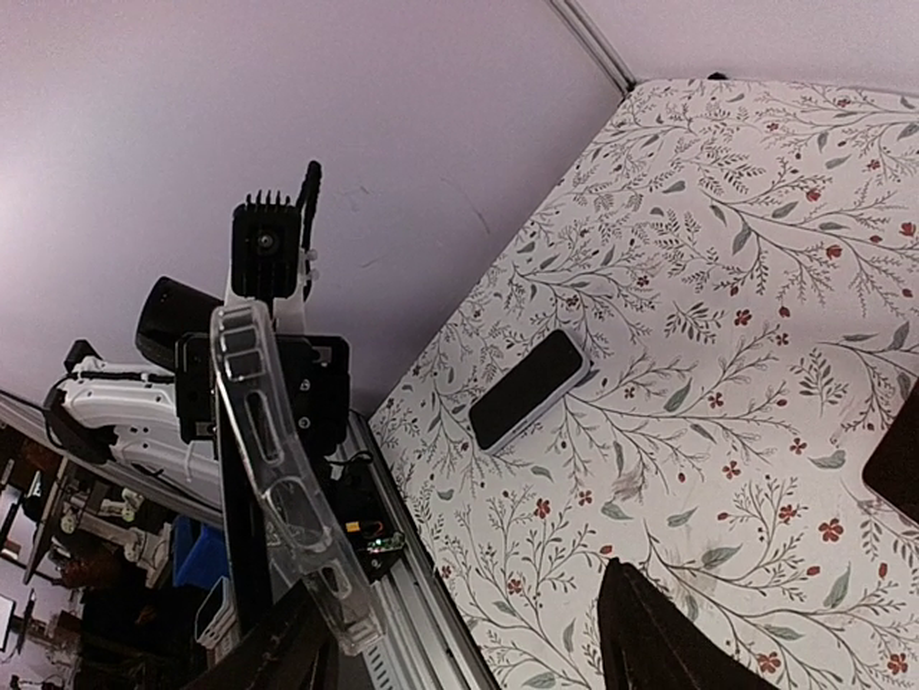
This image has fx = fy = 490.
length of the phone at pixel 556,365 (inches): 5.8
the phone at pixel 556,365 camera distance (inches): 19.7
